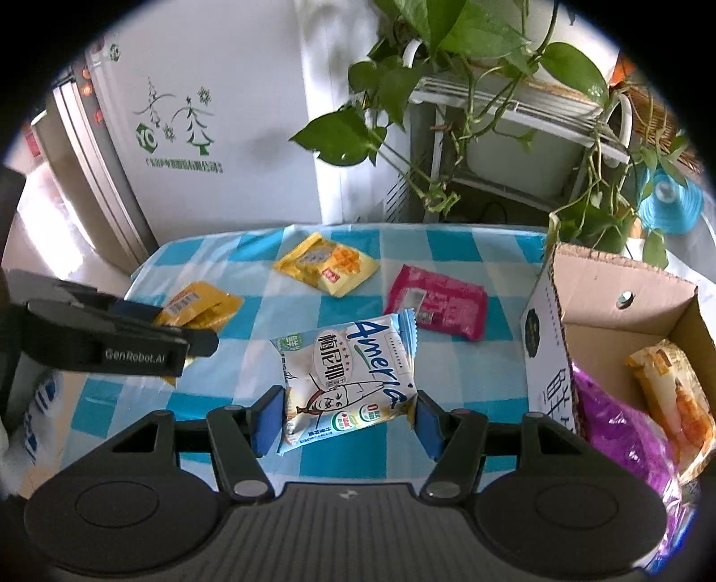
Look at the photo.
Which way would a fan aimed from the pink packet @ (451, 305) at the yellow waffle packet @ (334, 267) push the air, left or right as seen by the camera?
Answer:
Left
Working right-to-left across the frame, which of the pink packet @ (451, 305) and the yellow waffle packet @ (334, 267) gets handled last, the yellow waffle packet @ (334, 267) or the pink packet @ (451, 305)?
Answer:
The yellow waffle packet
